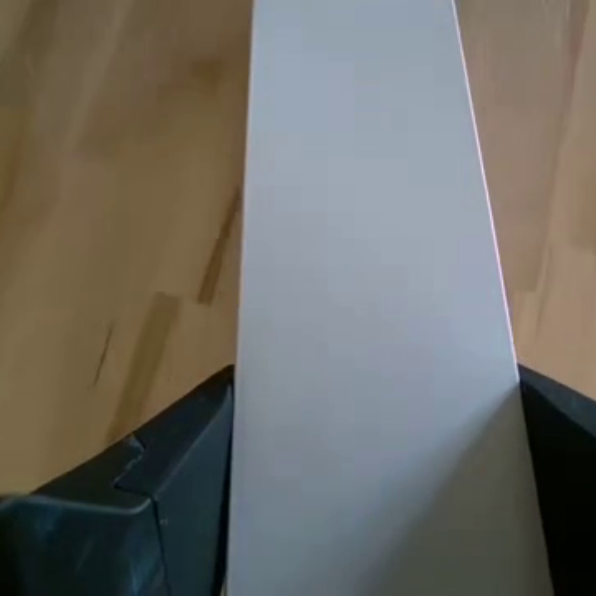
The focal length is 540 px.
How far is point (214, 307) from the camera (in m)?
0.187
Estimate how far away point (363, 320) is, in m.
0.094
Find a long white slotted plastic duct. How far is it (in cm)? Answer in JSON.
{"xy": [384, 497], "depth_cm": 8.4}
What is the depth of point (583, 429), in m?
0.075
